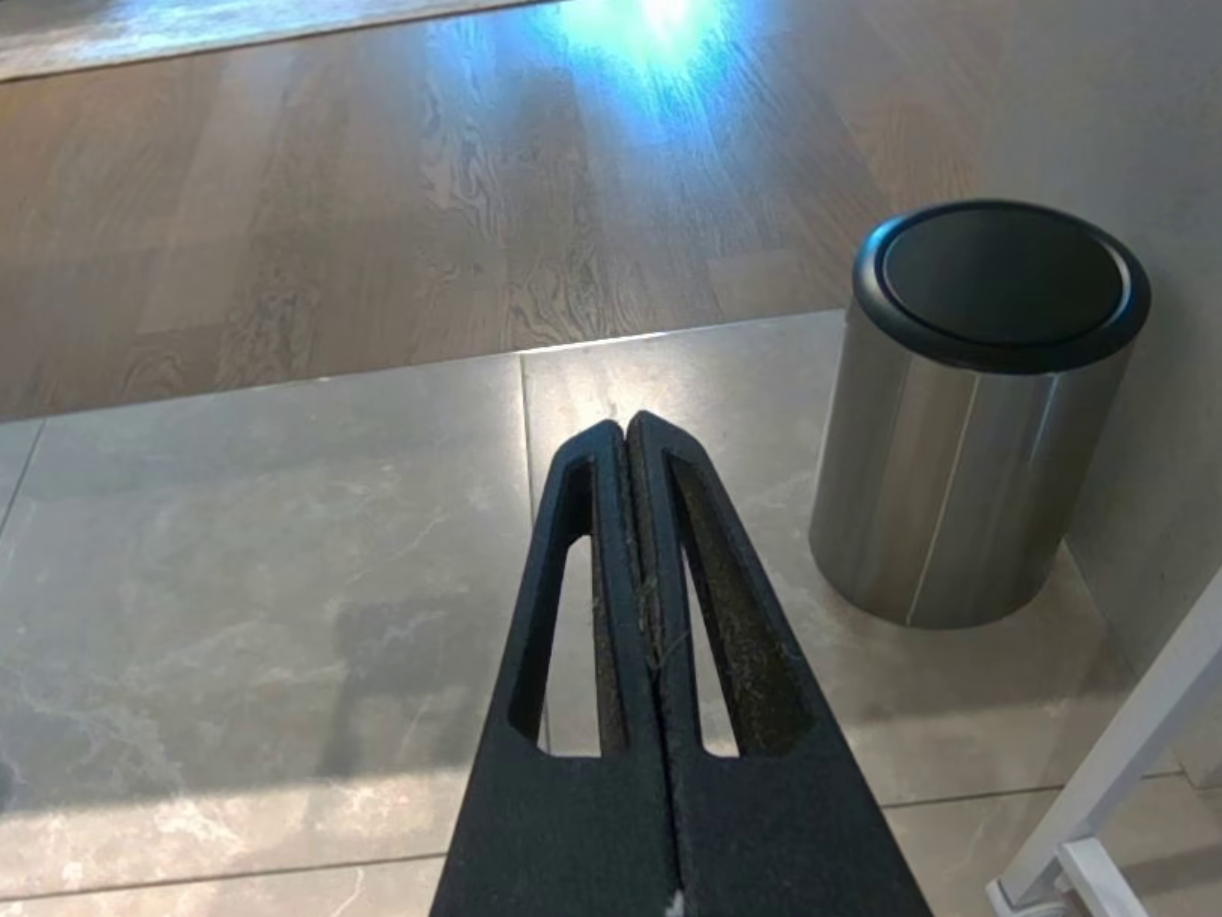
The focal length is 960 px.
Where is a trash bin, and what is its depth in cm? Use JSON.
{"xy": [997, 314], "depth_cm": 66.5}
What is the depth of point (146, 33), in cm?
192.0
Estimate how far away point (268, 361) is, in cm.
118.4
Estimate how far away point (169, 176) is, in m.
1.525
